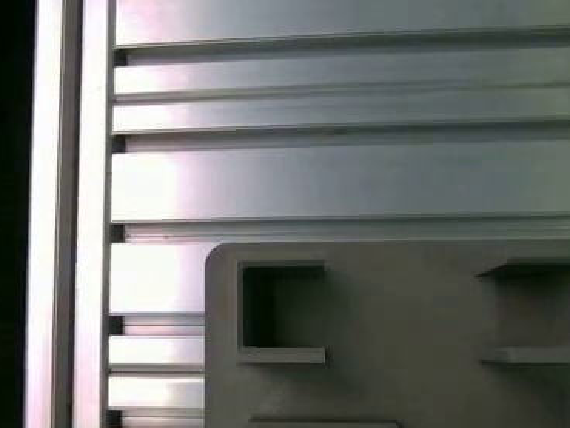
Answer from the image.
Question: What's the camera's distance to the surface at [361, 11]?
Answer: That's 27.0 centimeters.

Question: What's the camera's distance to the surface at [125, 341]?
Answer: That's 24.6 centimeters.

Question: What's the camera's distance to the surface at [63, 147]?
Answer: That's 25.8 centimeters.

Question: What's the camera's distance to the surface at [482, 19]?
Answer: That's 27.1 centimeters.

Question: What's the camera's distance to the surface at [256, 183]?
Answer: That's 25.6 centimeters.

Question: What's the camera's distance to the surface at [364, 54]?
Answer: That's 26.7 centimeters.

